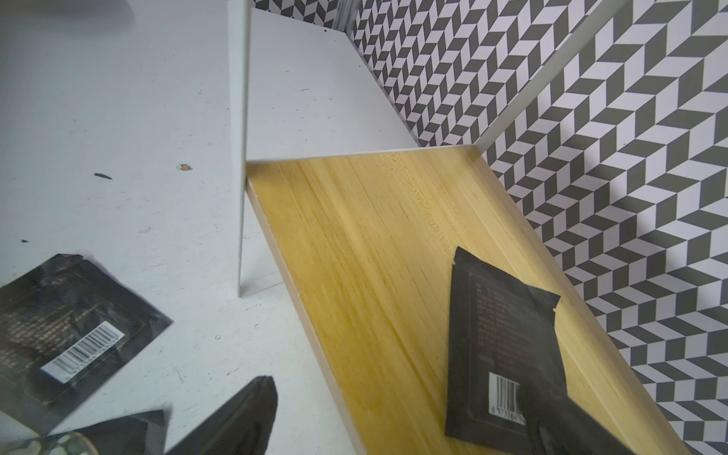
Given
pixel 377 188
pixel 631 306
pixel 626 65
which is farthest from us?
pixel 631 306

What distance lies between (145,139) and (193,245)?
13.1 centimetres

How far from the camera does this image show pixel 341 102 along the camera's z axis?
48.5 centimetres

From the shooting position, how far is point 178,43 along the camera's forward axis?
36.3cm

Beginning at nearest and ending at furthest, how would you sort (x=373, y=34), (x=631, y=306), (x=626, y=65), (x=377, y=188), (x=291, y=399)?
(x=377, y=188)
(x=291, y=399)
(x=626, y=65)
(x=631, y=306)
(x=373, y=34)

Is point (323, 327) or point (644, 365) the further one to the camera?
point (644, 365)

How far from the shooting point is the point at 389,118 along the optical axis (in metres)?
0.544

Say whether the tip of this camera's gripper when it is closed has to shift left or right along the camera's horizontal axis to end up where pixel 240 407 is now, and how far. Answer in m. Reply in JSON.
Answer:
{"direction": "left", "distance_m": 0.047}

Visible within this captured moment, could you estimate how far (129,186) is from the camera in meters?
0.245

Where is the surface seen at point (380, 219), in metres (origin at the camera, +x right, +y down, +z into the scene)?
(-0.001, -0.010, 0.150)

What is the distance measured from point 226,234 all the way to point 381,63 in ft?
1.531

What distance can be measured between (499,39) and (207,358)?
0.507 metres

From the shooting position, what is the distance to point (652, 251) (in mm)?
314

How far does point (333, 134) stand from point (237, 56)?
0.371 m

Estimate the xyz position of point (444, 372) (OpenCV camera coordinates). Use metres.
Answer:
(0.028, 0.056, 0.114)

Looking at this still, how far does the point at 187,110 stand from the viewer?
0.315m

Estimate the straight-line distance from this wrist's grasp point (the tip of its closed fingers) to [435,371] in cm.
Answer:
2.9

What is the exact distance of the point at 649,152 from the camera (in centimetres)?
29.3

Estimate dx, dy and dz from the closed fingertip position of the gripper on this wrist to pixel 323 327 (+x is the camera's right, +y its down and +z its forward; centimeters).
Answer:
(-2.4, -1.7, 0.6)

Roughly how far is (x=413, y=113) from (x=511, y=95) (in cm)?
18.2

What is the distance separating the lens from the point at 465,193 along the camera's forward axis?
20.7 centimetres

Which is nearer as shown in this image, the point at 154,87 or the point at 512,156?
the point at 154,87

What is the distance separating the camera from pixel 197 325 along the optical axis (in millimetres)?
217

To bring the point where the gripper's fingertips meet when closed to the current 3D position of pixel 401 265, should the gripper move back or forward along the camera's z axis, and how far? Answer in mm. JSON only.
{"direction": "forward", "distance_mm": 44}

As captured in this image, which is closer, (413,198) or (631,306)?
(413,198)

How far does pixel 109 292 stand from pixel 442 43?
1.715 ft

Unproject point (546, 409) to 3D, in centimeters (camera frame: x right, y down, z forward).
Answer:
(4.6, 4.5, 7.2)
